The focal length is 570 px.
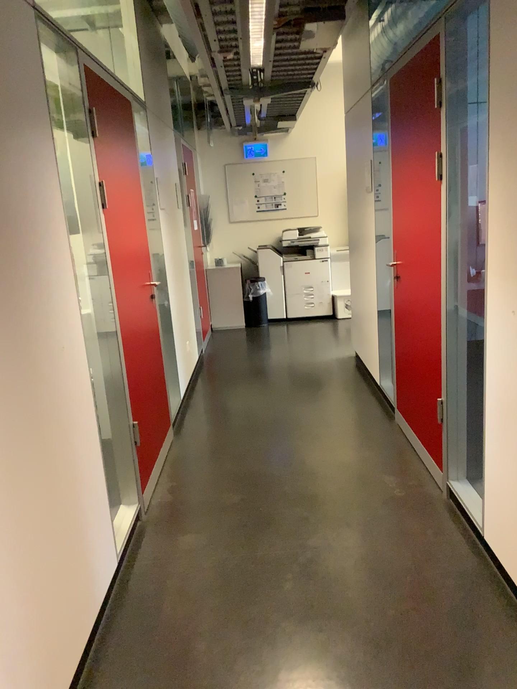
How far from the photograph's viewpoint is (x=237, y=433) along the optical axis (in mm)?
3773

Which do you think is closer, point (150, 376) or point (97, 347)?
point (97, 347)

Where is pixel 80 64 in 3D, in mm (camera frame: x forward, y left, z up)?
(2350, 724, 1117)

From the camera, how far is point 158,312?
3.66 meters

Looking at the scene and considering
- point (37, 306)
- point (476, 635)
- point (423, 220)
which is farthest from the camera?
point (423, 220)

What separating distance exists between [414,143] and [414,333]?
3.16ft

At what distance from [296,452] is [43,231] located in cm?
213

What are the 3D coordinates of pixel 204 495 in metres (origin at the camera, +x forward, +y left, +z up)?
(3.00, 0.28, -0.83)

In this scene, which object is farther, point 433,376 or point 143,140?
point 143,140

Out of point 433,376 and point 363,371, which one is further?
point 363,371

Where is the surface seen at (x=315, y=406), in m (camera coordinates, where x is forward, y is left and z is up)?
(4.15, -0.42, -0.50)

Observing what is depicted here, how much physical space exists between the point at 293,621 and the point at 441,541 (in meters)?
0.78

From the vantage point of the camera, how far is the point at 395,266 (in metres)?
3.27

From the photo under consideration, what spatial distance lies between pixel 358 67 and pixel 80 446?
333cm

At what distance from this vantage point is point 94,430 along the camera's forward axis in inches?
87.2

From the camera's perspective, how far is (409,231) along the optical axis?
2.99m

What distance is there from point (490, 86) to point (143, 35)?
2898 mm

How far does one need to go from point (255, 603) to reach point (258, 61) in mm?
2641

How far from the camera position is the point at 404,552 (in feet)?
7.81

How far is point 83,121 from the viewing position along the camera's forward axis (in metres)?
2.31

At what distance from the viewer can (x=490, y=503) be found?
2.21m

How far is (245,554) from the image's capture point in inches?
96.5

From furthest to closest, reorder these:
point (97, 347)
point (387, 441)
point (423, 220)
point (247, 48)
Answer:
1. point (387, 441)
2. point (247, 48)
3. point (423, 220)
4. point (97, 347)
